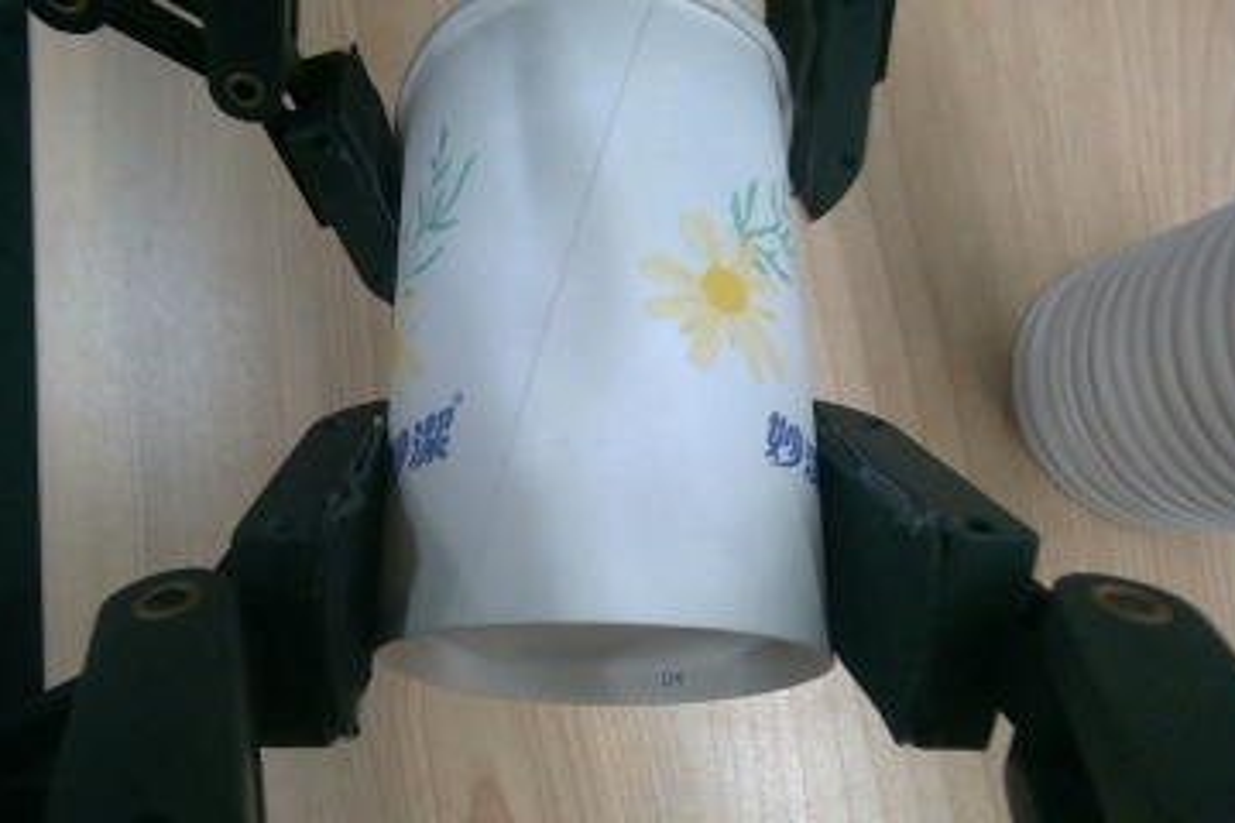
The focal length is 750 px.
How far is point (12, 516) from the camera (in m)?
0.21
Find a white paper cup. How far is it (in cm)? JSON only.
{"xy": [1137, 341], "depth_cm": 15.7}
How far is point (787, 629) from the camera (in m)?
0.07
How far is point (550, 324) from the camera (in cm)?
7.0
